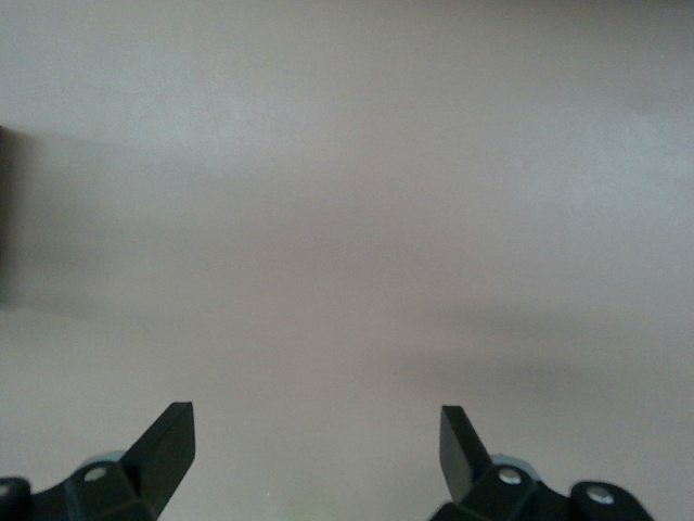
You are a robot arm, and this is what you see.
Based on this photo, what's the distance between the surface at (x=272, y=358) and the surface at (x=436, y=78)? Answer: about 43.8 cm
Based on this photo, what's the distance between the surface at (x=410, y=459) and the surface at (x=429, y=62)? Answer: about 55.5 cm
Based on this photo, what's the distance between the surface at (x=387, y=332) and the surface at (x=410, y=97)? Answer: about 31.6 cm
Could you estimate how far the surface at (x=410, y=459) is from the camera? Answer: about 62.2 cm
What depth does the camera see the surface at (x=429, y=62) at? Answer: about 53.0 cm
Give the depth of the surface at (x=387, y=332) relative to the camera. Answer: about 59.0 cm
